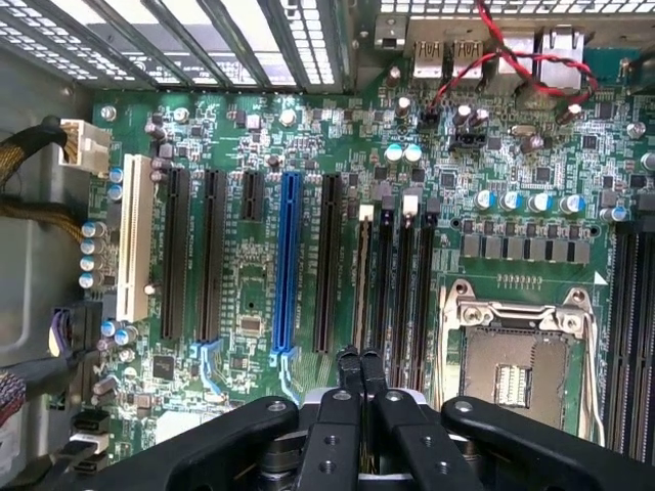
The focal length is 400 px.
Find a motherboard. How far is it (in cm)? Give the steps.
Location: (271, 230)
Edge pixels: (83, 267), (614, 244)
Apparent size = √((614 - 83)² + (267 - 244)²) = 531 px
True size ≈ 27.1 cm
Distance from the camera = focal length × true size / apparent size = 400 × 27.1 / 531 = 20.4 cm
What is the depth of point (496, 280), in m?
0.200
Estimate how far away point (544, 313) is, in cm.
19.4
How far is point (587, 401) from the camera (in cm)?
19.5
